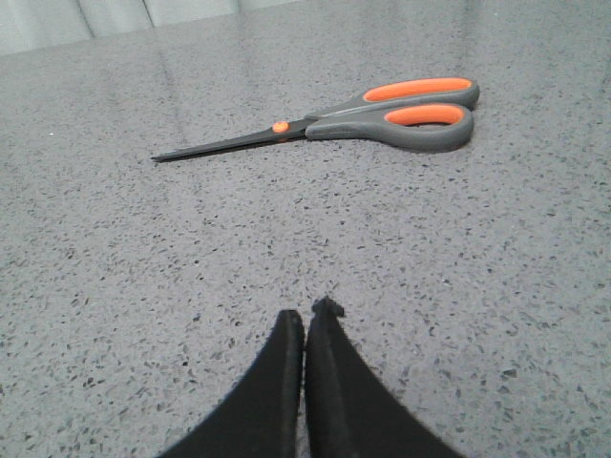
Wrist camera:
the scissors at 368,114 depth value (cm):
28.1
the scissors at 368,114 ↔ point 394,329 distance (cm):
15.3
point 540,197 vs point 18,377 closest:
point 18,377
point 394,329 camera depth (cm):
16.4
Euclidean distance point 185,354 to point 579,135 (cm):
22.0
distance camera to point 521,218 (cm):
20.0
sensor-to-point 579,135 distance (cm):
24.7
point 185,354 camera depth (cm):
16.8
